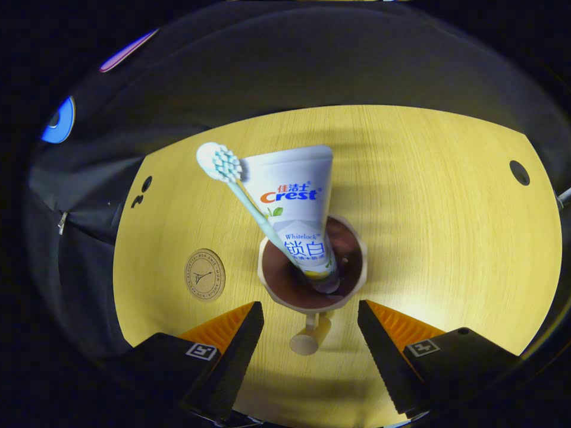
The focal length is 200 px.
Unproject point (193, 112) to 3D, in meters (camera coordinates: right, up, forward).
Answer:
(-0.186, 0.224, 0.293)

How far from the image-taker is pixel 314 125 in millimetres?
292

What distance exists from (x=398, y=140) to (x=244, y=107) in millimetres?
269

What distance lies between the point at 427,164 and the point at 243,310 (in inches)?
11.35

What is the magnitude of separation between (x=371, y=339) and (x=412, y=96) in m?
0.345

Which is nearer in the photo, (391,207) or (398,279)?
(398,279)

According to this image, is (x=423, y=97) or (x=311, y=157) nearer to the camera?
(x=311, y=157)

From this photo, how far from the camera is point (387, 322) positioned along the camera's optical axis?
0.089 meters

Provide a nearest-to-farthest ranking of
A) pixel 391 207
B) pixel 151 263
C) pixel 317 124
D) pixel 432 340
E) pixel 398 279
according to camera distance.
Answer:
pixel 432 340, pixel 398 279, pixel 391 207, pixel 317 124, pixel 151 263

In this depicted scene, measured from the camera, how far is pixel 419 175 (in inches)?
8.07

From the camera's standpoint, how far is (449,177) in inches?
7.34

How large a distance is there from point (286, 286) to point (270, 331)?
0.129 meters

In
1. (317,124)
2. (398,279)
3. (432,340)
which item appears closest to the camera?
(432,340)

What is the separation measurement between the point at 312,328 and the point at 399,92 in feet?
1.141

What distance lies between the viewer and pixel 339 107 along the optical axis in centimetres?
28.7

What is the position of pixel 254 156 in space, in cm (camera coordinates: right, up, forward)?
(-1.6, 3.3, 9.2)

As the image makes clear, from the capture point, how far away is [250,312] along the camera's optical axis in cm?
11.8

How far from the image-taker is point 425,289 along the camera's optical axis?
0.160 m

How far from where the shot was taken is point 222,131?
37.5cm

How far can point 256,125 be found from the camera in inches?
13.52

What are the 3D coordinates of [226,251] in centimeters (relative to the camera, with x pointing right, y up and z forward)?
(-8.8, -6.1, 27.0)

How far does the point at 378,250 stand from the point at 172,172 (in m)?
0.464

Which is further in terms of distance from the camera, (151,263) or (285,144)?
(151,263)
